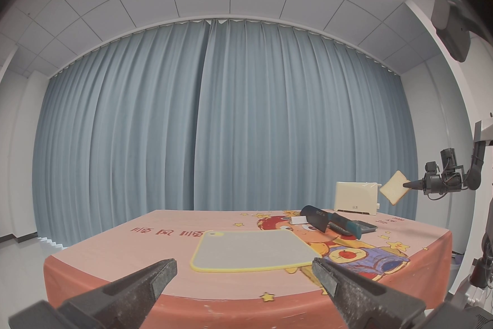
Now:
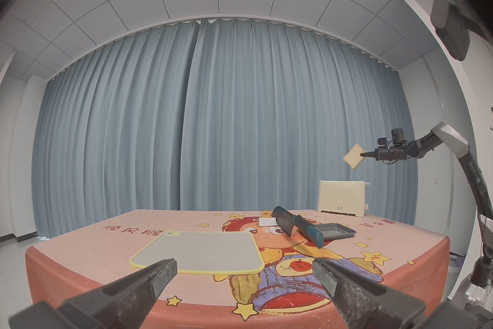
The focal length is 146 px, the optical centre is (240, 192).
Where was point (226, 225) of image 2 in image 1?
[260, 224]
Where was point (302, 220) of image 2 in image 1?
[339, 217]
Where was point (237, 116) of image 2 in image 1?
[250, 117]
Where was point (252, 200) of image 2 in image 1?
[265, 200]
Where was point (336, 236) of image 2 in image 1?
[363, 231]
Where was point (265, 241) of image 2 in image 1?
[306, 237]
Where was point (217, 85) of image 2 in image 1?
[230, 86]
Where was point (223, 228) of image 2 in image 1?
[260, 227]
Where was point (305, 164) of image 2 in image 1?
[315, 165]
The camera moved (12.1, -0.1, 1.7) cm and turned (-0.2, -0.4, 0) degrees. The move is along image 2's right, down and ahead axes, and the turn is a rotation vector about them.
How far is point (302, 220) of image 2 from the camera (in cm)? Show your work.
Same point in image 1: (339, 217)
Lens distortion: too large to triangulate
Depth ≈ 32.0 cm
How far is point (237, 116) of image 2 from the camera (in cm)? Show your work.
Same point in image 1: (250, 117)
Lens distortion: too large to triangulate
Depth ≈ 114.9 cm
